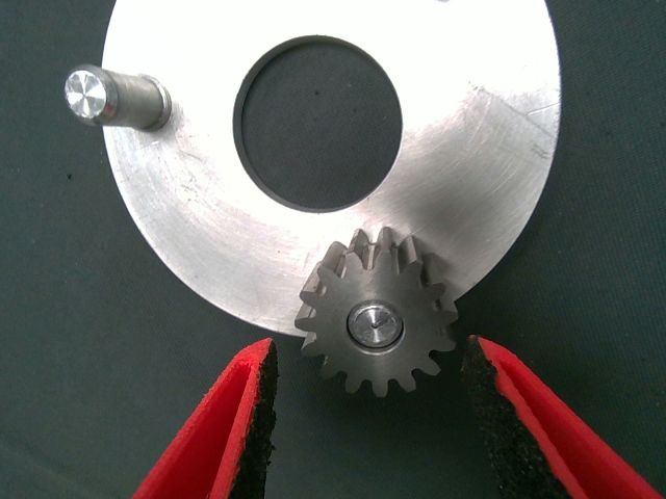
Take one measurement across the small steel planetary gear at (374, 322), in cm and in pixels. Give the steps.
Actual size ≈ 3.7 cm
Endpoints: (343, 371), (419, 254)
Apparent size = √((419 - 343)² + (371 - 254)²) = 140 px
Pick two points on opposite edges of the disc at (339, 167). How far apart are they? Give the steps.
Actual size ≈ 13.3 cm
Endpoints: (112, 167), (548, 167)
Apparent size = 548 - 112 = 436 px
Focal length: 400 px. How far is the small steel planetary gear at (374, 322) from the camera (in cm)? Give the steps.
Distance from the camera = focal length · actual size / apparent size = 400 · 3.7 / 140 = 10.6 cm
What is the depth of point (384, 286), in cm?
9.9
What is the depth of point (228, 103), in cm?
11.8
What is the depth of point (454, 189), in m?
0.118
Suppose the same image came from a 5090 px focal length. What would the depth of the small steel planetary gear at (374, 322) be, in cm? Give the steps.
Distance from the camera = focal length · actual size / apparent size = 5090 · 3.7 / 140 = 134.5 cm
